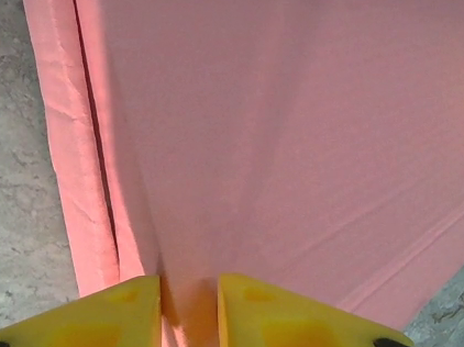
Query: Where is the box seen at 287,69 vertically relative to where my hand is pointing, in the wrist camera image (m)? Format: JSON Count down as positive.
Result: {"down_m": -0.038}
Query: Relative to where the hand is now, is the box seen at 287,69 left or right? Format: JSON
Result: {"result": "right"}
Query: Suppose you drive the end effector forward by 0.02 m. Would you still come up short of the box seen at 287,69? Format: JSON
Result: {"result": true}
